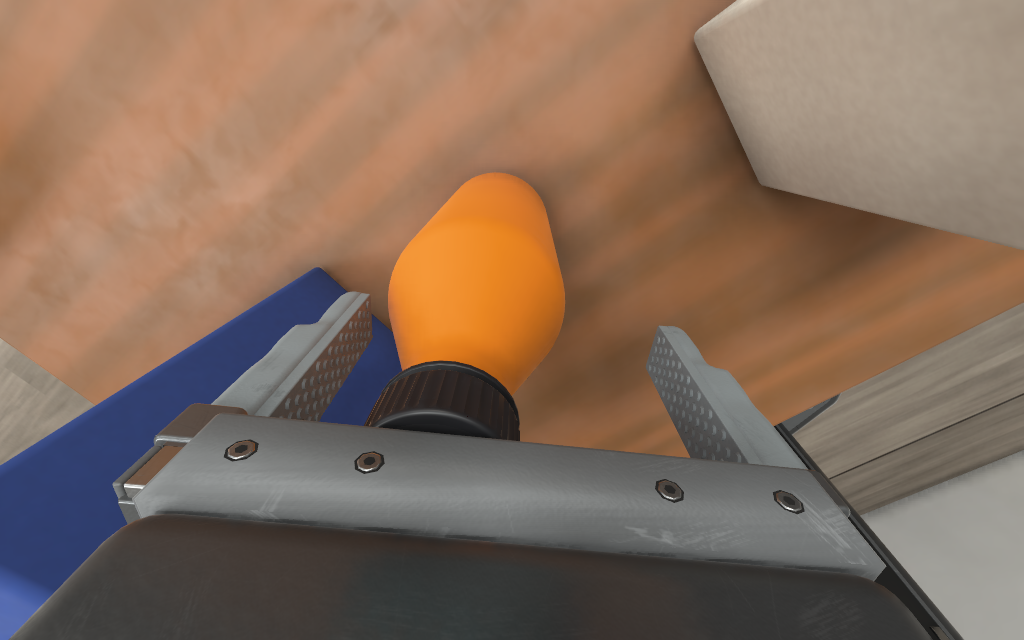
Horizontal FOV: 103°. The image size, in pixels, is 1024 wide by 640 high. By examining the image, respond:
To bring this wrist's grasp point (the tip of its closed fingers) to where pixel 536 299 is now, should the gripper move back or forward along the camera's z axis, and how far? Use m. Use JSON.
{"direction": "back", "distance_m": 0.033}

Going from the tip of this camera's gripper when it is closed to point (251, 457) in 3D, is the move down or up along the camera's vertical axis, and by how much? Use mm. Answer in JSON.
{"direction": "down", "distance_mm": 17}

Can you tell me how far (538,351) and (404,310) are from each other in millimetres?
43

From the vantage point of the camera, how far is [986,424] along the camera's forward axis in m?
1.237

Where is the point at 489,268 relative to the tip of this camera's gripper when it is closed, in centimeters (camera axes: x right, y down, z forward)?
(-0.7, -2.0, -3.8)

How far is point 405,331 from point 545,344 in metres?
0.046

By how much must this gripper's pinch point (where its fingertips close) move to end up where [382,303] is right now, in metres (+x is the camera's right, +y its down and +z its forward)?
(-0.098, -0.017, 0.147)

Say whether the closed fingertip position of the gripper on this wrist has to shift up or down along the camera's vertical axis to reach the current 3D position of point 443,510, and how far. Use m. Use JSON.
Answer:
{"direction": "down", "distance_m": 0.024}

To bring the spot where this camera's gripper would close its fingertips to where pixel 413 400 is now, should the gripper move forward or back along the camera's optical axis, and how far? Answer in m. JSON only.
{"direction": "back", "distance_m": 0.085}

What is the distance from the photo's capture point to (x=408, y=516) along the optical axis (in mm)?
60

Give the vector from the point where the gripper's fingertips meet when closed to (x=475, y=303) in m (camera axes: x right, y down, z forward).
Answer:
(-0.011, -0.009, -0.049)

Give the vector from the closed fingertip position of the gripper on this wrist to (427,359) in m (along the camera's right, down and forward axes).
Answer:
(-0.021, 0.005, -0.065)

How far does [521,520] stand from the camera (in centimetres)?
6.2

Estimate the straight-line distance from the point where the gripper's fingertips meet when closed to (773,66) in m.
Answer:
0.160

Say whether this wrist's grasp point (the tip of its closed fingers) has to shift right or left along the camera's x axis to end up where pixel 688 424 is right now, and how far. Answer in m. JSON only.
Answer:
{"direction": "right", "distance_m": 0.054}

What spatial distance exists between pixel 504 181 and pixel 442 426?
180 millimetres

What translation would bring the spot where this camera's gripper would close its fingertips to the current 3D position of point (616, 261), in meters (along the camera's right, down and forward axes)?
(0.072, -0.045, 0.124)

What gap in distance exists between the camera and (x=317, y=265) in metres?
0.300

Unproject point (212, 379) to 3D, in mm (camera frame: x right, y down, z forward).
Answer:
(-134, 27, 185)

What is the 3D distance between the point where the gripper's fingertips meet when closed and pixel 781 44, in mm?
156
